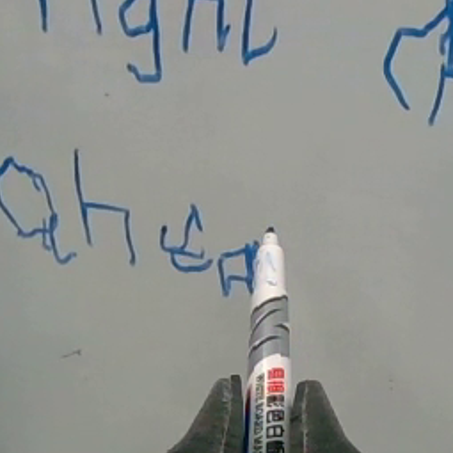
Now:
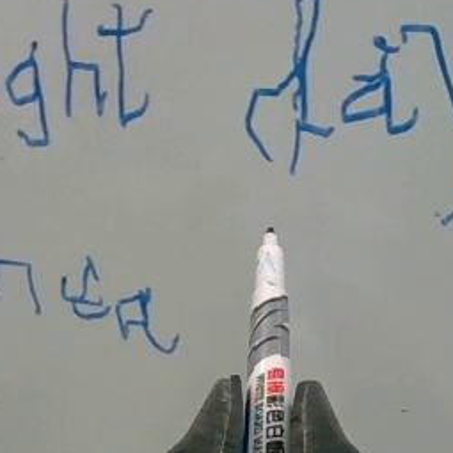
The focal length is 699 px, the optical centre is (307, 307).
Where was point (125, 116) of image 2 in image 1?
[248, 52]
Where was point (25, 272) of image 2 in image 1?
[122, 218]
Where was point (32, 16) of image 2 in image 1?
out of view
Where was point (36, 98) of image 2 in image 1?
[151, 29]
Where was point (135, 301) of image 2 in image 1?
[241, 255]
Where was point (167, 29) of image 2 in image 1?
out of view
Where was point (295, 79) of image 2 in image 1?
[446, 18]
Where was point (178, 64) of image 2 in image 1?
out of view
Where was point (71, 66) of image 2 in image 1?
out of view
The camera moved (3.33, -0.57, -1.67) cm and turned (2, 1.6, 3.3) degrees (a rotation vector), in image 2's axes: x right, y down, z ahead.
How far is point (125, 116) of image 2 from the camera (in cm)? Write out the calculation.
In image 1: (248, 52)
Lens distortion: small
With the camera's turn undone = (248, 52) rotated by (-2, -1.6, -3.3) degrees = (215, 83)
Shift in x = 215 - 125 = 90 px
Pixels from centre = 215 - 307 = -92 px
Depth = (focal length * move right - pixels from centre * move ahead) / shift = (699 * 3.33 - (-92) * (-1.67)) / 90 = (2327.67 - 153.64) / 90 = 2174.03 / 90 = 24.2 cm
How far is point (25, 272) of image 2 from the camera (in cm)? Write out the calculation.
In image 1: (122, 218)
Lens distortion: small
With the camera's turn undone = (122, 218) rotated by (-2, -1.6, -3.3) degrees = (98, 253)
Shift in x = 98 - 25 = 73 px
Pixels from centre = 98 - 307 = -209 px
Depth = (focal length * move right - pixels from centre * move ahead) / shift = (699 * 3.33 - (-209) * (-1.67)) / 73 = (2327.67 - 349.03) / 73 = 1978.64 / 73 = 27.1 cm
